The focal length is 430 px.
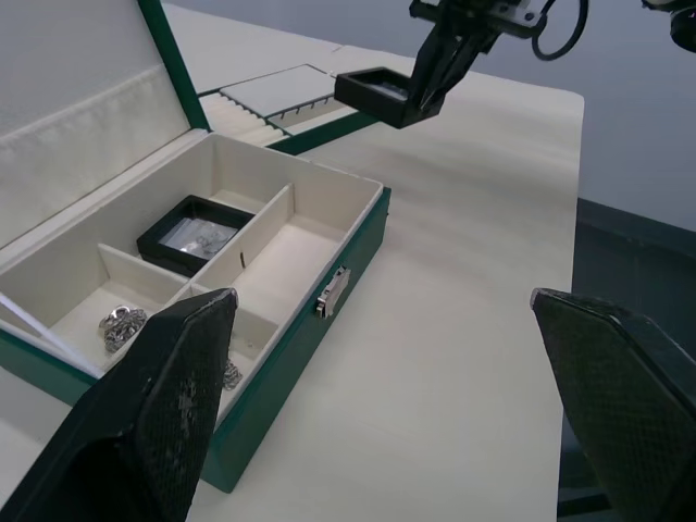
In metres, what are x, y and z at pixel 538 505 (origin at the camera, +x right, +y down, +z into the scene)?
(0.102, 0.132, 0.227)

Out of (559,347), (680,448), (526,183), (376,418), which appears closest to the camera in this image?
(680,448)

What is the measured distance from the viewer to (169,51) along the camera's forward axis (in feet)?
1.114

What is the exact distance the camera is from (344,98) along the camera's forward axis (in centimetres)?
34.2

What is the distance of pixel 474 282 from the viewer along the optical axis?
1.128 feet

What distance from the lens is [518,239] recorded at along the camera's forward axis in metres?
0.385

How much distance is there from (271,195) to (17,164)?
0.178 meters

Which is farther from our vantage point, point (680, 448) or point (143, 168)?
point (143, 168)

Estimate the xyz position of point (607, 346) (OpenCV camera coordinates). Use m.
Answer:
(0.045, 0.015, 0.073)

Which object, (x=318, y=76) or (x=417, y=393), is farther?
(x=318, y=76)

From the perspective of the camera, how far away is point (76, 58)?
0.284 meters

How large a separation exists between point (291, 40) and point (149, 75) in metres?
0.467

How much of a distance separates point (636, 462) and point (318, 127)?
453 millimetres

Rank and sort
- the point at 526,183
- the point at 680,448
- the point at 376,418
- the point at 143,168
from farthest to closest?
the point at 526,183 → the point at 143,168 → the point at 376,418 → the point at 680,448

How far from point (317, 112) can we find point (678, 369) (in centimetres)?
50.6

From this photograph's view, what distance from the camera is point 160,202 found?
33.3 cm

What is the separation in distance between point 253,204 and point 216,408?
0.309 m

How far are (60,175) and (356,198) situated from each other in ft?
0.675

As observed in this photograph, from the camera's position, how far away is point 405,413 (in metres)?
0.260

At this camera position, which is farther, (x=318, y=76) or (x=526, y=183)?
(x=318, y=76)

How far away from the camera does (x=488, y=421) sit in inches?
10.25

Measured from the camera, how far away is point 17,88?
0.255 metres

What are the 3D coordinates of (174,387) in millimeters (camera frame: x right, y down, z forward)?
(-27, 20, 66)
